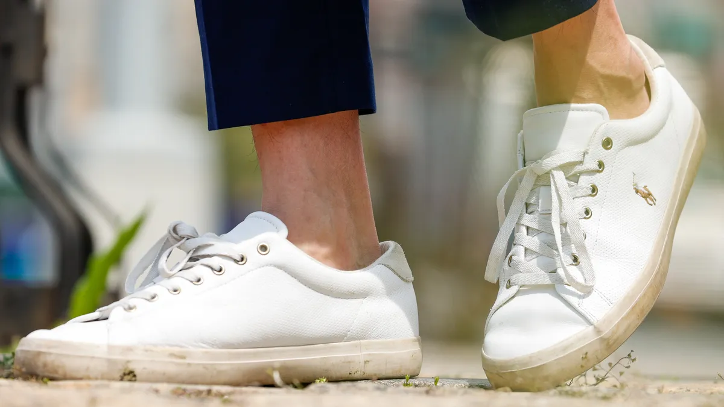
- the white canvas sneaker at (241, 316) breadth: 0.114 metres.
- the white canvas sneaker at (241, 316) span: 0.294 metres.
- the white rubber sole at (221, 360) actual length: 0.291 metres.
